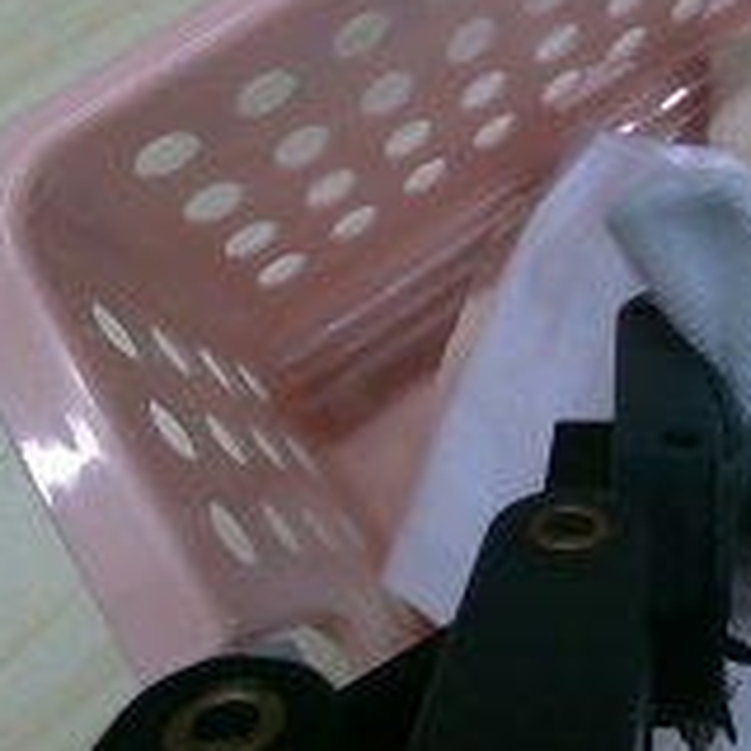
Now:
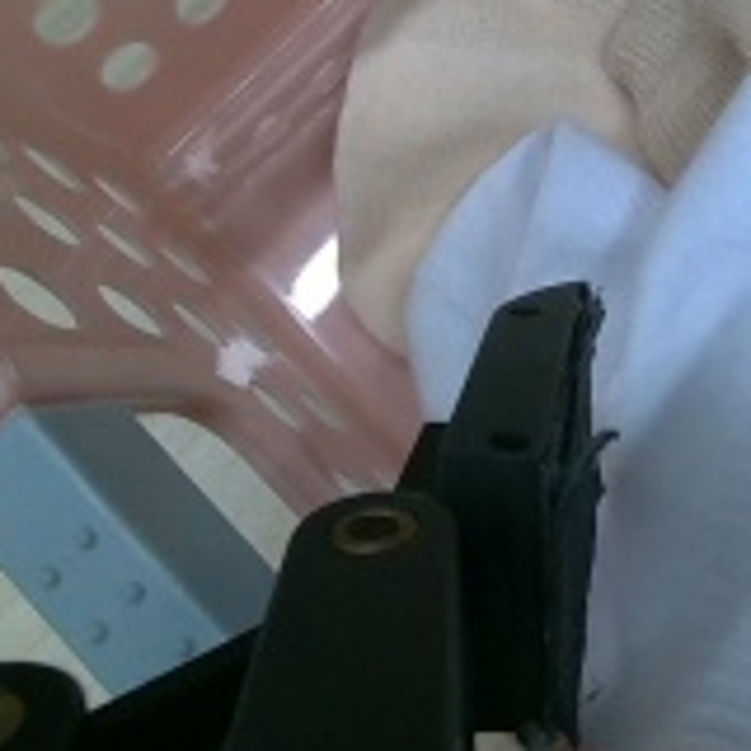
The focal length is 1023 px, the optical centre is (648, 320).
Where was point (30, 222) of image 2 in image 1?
[218, 445]
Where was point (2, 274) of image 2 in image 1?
[213, 514]
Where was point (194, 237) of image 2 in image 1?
[302, 416]
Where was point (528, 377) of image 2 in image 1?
on the gripper
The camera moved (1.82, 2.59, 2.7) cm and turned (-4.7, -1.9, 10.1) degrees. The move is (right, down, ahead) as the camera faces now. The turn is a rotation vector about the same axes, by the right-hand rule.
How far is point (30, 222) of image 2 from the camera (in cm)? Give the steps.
Same point in image 1: (218, 445)
Lens distortion: small
With the camera's turn undone = (218, 445) rotated by (4.7, 1.9, -10.1) degrees = (282, 429)
Disparity in x = 282 − 30 = 252 px
Pixels from centre = 282 − 648 = -366 px
Depth = (focal length × move right − pixels from centre × move ahead) ÷ disparity = (1023 × 1.82 − (-366) × 2.7) ÷ 252 = (1861.86 − (-988.2)) ÷ 252 = 2850.06 ÷ 252 = 11.3 cm
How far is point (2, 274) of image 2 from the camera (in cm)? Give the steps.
Same point in image 1: (213, 514)
Lens distortion: small
With the camera's turn undone = (213, 514) rotated by (4.7, 1.9, -10.1) degrees = (291, 495)
Disparity in x = 291 − 2 = 289 px
Pixels from centre = 291 − 648 = -357 px
Depth = (focal length × move right − pixels from centre × move ahead) ÷ disparity = (1023 × 1.82 − (-357) × 2.7) ÷ 289 = (1861.86 − (-963.9)) ÷ 289 = 2825.76 ÷ 289 = 9.8 cm
